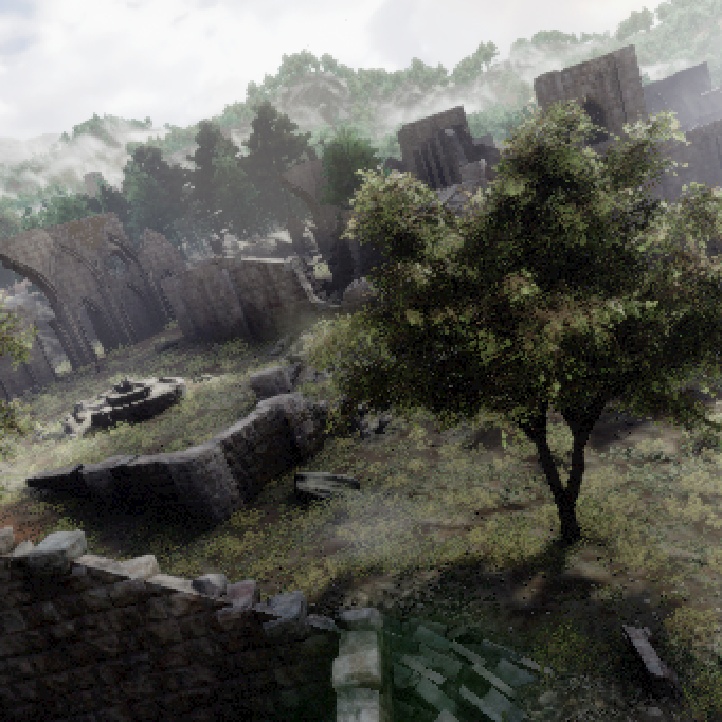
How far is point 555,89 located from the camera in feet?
144

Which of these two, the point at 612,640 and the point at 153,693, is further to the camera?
the point at 612,640

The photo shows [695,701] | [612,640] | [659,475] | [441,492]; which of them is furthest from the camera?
[441,492]

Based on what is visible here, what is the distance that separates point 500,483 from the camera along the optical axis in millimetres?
20650

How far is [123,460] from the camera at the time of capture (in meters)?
24.0

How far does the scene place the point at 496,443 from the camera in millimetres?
23070

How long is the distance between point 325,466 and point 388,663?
13.1m

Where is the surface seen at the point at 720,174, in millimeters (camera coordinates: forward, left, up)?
(45680, -23001, 11701)

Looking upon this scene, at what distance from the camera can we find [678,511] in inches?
666

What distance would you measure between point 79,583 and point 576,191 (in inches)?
488

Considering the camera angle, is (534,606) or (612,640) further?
(534,606)

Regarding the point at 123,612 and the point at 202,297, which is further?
the point at 202,297

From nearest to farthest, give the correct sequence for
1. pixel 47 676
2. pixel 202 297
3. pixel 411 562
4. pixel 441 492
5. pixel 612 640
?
pixel 47 676
pixel 612 640
pixel 411 562
pixel 441 492
pixel 202 297

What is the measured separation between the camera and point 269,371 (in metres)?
32.5

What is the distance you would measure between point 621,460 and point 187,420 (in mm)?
20205

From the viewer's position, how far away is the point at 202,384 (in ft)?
124

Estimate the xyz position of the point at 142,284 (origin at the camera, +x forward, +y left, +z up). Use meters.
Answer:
(53.25, 17.24, 5.73)

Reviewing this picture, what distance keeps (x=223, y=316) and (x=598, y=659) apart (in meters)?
37.4

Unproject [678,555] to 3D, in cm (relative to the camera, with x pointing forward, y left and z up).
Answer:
(1528, -716, -448)

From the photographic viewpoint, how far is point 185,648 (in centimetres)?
1164

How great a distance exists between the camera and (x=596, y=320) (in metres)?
11.6

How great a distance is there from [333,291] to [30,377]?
22321mm

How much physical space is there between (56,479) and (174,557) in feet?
30.4
